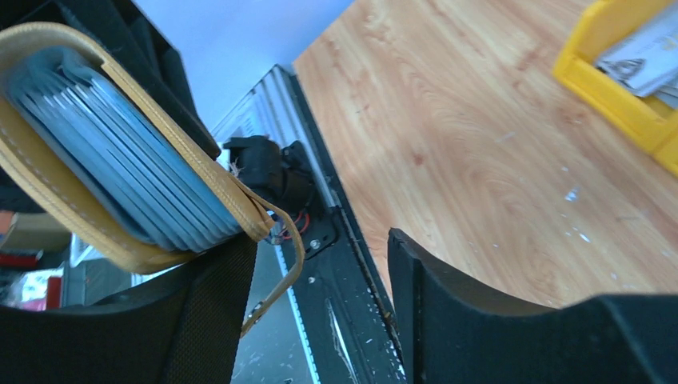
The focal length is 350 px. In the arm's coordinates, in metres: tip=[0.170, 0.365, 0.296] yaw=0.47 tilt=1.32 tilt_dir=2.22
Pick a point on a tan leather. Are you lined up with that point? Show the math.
Tan leather: at (29, 160)
Spot straight below the gripper: (322, 235)
Gap right in the image ≈ -0.006 m
Gap up in the image ≈ -0.005 m (as if seen from straight overhead; perspective puts the point's pixel above the landing spot)
Image right, in the arm's axes = (cos(yaw), sin(yaw)) = (cos(0.47), sin(0.47)) = (0.892, 0.453)
Image up, in the arm's axes = (-sin(yaw), cos(yaw)) = (-0.453, 0.892)
Move = gap right * image right + gap up * image up = -0.006 * (0.892, 0.453) + (-0.005) * (-0.453, 0.892) = (-0.003, -0.007) m
New position = tip + move = (0.170, 0.365) + (-0.003, -0.007) = (0.167, 0.358) m
Distance to move = sqrt((-0.003)^2 + (-0.007)^2) = 0.008 m
Lined up (within 0.02 m)? 0.008 < 0.02, so yes
